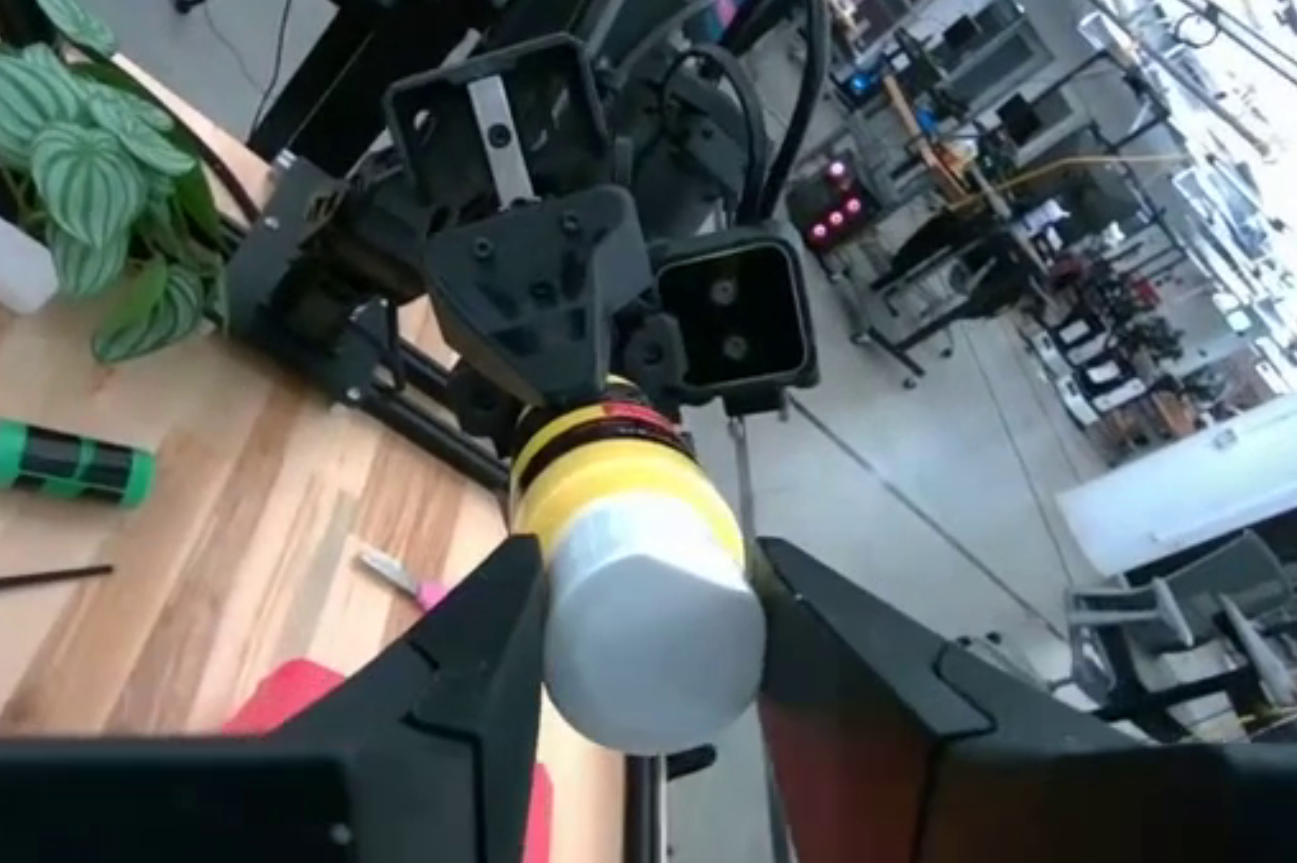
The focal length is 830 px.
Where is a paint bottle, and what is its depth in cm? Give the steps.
Position in the image: (21, 455)
Endpoints: (33, 490), (43, 427)
Size in pixels = sqrt((43 - 33)^2 + (490 - 427)^2) = 64 px
Physical size: about 3.2 cm
Depth = focal length * physical size / size in pixels = 830 * 3.2 / 64 = 41.5 cm
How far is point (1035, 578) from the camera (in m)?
4.665
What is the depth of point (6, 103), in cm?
38.7
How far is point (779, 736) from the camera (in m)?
0.089
